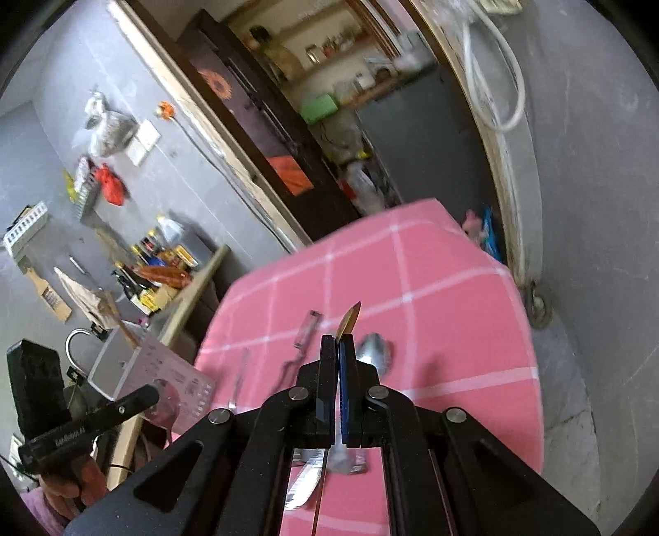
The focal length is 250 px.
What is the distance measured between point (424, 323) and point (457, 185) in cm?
102.1

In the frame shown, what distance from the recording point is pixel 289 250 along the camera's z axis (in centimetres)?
86.5

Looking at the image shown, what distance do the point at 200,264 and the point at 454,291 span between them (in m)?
0.822

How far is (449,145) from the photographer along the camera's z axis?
2.854 ft

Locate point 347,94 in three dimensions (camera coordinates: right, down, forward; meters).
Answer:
(0.117, -1.315, 1.467)

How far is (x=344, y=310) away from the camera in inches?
11.39

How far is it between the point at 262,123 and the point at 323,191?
22.75 inches

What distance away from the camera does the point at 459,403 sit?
5.59 inches

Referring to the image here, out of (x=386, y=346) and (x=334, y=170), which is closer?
(x=386, y=346)

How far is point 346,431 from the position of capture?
0.208ft

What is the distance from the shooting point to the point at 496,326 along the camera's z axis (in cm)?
16.6

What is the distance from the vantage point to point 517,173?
55.6cm

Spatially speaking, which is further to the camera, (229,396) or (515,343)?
(229,396)

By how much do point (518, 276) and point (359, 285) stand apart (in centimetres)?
92.5

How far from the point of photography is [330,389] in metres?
0.076

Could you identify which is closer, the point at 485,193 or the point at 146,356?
the point at 146,356

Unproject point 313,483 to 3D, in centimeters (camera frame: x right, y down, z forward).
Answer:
(-1.4, 15.7, 14.8)
